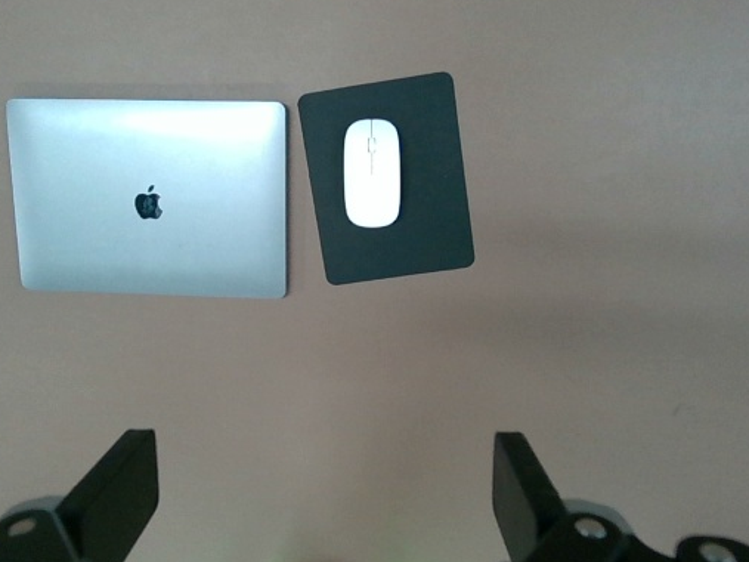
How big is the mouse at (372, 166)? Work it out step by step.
Actual size ≈ 11.2 cm
Edge pixels: (372, 119), (372, 227)
Size in pixels = 227 − 119 = 108 px
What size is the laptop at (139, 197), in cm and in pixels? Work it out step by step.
Actual size ≈ 30.5 cm
Edge pixels: (14, 196), (285, 200)
Size in pixels = √((285 − 14)² + (200 − 196)²) = 271 px
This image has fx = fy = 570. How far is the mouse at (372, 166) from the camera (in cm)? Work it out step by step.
Distance = focal length × actual size ÷ size in pixels = 570 × 11.2 ÷ 108 = 59.1 cm
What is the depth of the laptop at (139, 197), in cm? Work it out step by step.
Distance = focal length × actual size ÷ size in pixels = 570 × 30.5 ÷ 271 = 64.2 cm
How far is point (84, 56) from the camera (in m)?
0.607
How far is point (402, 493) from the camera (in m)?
0.678
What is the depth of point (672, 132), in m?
0.596
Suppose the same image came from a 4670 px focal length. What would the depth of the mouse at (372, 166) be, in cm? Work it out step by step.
Distance = focal length × actual size ÷ size in pixels = 4670 × 11.2 ÷ 108 = 484.3 cm
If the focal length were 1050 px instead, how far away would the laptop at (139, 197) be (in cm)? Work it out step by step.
Distance = focal length × actual size ÷ size in pixels = 1050 × 30.5 ÷ 271 = 118.2 cm
